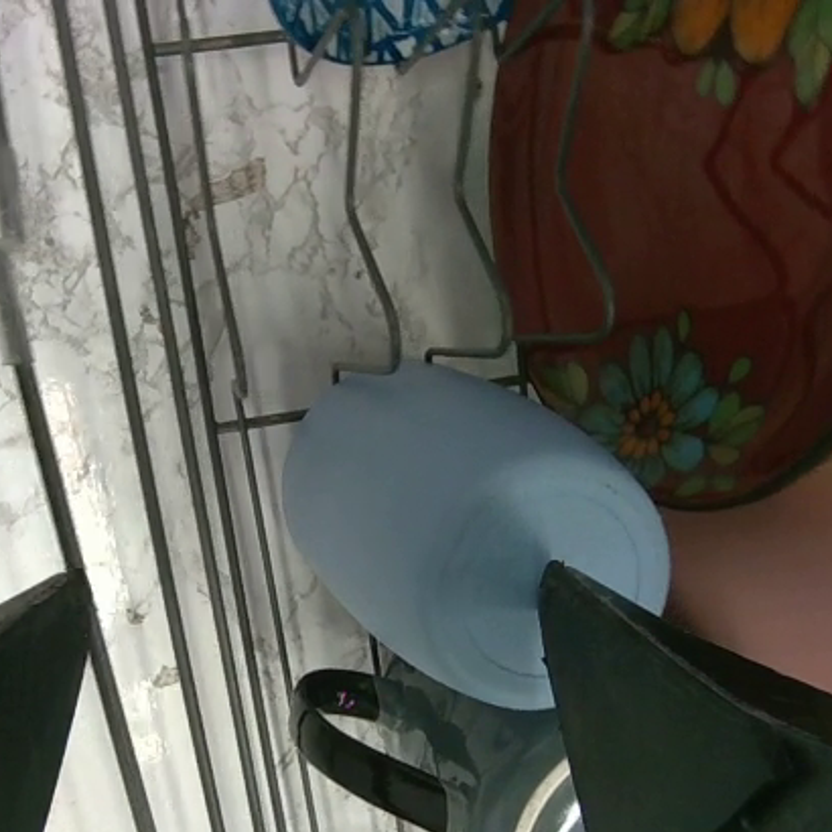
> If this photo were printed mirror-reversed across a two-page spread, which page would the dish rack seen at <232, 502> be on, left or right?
Right
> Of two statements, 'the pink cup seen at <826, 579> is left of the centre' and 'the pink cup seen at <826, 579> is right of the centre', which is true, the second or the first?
The second
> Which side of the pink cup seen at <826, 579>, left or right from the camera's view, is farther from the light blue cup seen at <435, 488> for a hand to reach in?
Right
